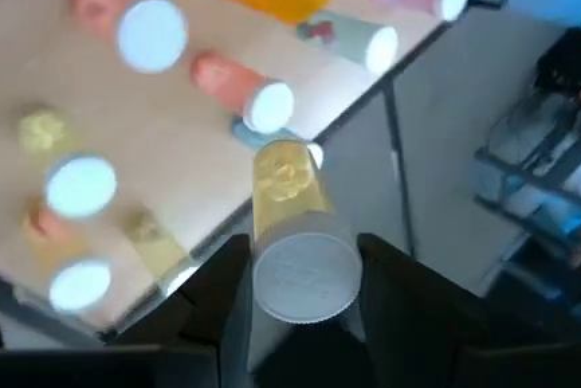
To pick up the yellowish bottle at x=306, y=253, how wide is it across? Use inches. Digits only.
0.8
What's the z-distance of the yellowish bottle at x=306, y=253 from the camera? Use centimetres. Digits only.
9.4
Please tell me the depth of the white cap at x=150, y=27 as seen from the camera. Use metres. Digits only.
0.156
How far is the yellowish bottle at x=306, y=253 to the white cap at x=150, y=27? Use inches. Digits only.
4.2
